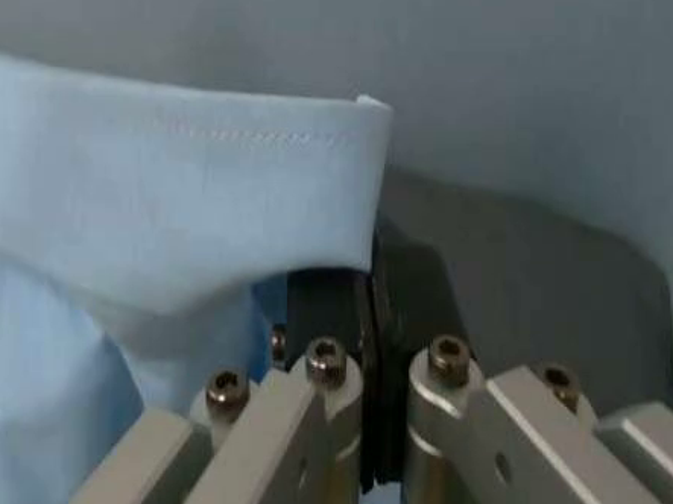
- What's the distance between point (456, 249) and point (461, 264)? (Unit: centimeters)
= 2.0
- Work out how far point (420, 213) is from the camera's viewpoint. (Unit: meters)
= 0.613
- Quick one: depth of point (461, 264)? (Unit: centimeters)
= 57.3
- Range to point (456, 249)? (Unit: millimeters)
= 588
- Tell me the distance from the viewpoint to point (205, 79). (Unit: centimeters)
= 64.4
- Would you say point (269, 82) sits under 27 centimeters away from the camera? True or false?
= False.
